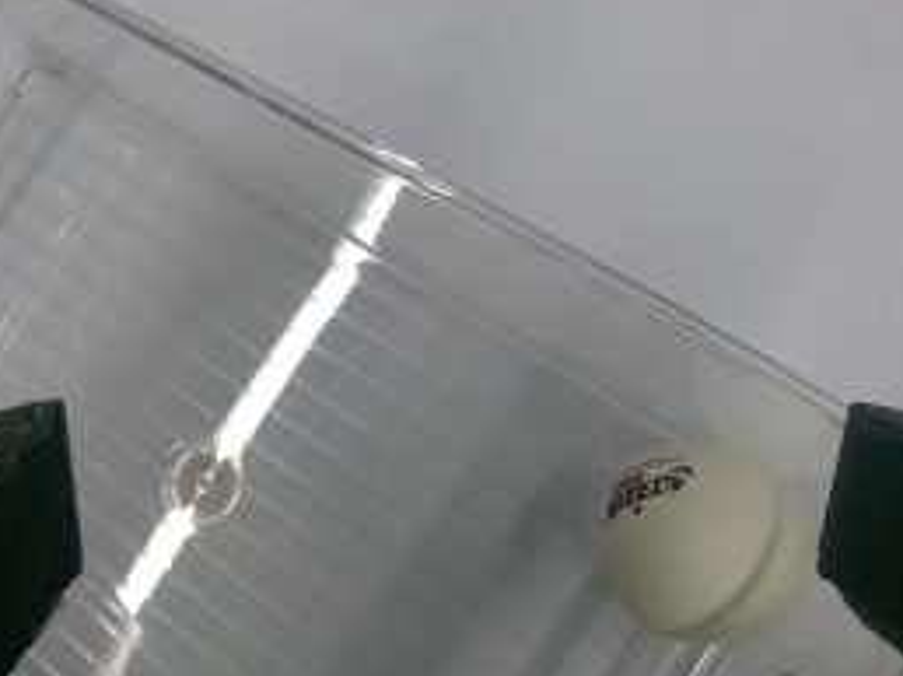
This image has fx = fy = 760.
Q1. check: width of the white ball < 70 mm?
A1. Yes

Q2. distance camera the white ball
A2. Approximately 142 mm

